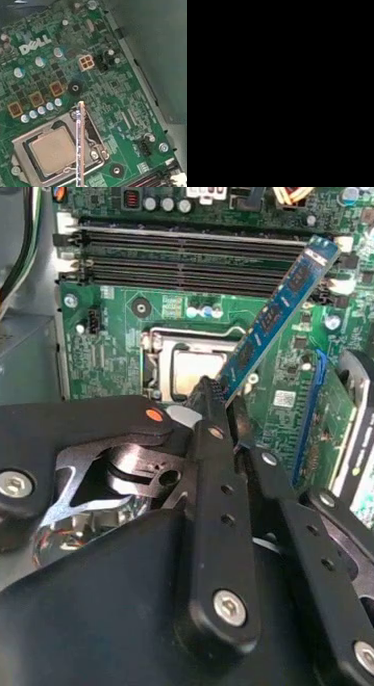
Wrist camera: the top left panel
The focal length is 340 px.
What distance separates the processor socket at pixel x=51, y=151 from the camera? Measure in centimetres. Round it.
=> 26
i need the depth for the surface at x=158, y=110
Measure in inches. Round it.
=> 12
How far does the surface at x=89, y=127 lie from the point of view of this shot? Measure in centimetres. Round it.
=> 27
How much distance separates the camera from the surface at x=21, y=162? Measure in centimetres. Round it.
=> 26
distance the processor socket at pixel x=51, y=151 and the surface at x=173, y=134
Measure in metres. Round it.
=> 0.11
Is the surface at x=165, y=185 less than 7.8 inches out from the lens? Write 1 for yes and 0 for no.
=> 0
